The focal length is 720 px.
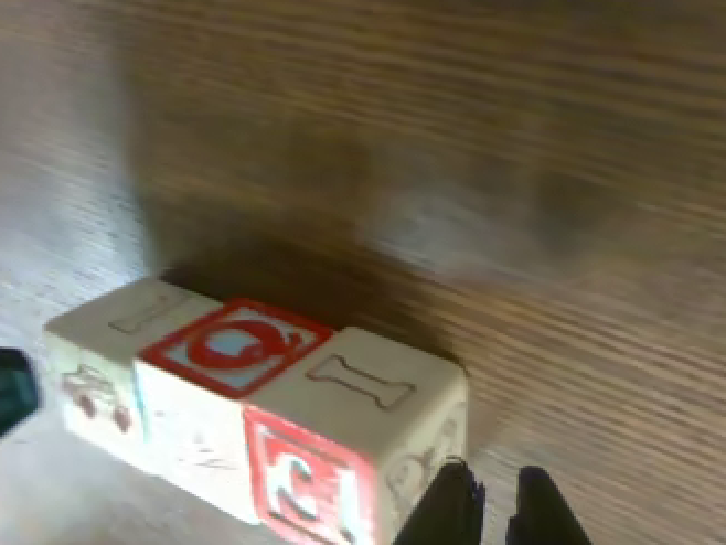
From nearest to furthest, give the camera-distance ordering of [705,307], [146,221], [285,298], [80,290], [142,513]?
[705,307]
[285,298]
[146,221]
[80,290]
[142,513]

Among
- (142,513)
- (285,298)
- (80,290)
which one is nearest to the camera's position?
(285,298)

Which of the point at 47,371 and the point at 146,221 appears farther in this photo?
the point at 47,371

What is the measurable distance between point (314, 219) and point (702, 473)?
8.8 centimetres

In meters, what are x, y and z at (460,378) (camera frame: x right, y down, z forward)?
(0.019, 0.020, 0.139)

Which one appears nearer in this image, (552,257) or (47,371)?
(552,257)

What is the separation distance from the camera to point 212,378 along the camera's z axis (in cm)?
14.4

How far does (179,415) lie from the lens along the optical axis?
149mm

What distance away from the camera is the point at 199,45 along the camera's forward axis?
0.152m

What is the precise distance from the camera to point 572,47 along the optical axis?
0.102 m

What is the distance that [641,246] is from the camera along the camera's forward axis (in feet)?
0.351

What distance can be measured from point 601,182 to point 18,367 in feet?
0.493

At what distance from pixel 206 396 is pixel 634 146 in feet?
0.293

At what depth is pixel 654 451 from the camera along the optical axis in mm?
120

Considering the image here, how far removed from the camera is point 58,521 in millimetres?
301

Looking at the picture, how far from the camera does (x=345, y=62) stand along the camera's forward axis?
130 millimetres

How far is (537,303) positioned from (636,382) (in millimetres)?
22

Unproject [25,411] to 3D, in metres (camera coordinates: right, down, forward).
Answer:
(-0.081, 0.034, 0.193)

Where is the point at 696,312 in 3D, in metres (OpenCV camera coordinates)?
(0.052, 0.006, 0.105)

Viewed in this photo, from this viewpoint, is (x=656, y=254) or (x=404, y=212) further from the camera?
(x=404, y=212)

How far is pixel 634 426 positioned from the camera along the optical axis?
120 mm

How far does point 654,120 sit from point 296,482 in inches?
3.42
